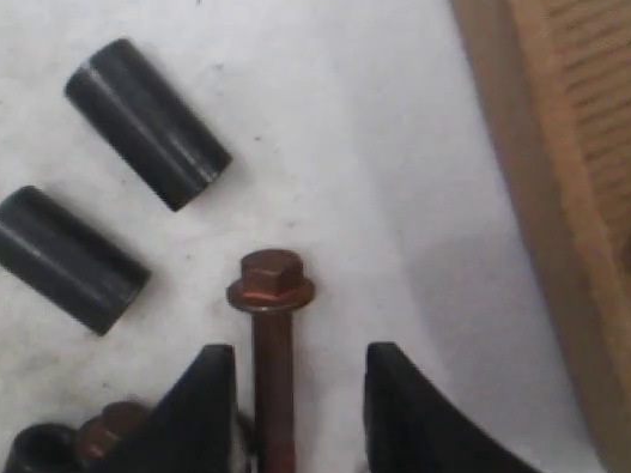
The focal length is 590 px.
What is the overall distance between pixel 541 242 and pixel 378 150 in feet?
0.140

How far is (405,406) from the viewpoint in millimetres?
92

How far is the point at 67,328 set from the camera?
14.8 centimetres

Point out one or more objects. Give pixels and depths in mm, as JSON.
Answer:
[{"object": "bolt", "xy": [272, 363], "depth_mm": 142}]

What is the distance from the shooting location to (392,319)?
0.153 metres

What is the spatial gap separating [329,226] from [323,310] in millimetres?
22

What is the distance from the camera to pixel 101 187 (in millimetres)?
140

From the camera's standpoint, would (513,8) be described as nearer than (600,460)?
Yes

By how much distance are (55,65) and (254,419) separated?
0.097 m

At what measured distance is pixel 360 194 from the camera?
5.67 inches

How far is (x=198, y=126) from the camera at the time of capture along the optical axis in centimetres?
13.0

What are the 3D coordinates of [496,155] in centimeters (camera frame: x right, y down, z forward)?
(4.4, -2.0, 14.5)

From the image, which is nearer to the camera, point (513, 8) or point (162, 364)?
point (513, 8)

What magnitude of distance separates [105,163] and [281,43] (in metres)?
0.050

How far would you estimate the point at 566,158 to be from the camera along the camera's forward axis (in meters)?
0.119

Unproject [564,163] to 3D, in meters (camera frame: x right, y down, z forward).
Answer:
(0.049, -0.015, 0.119)

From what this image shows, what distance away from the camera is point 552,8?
0.435 ft

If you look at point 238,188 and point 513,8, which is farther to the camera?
point 238,188
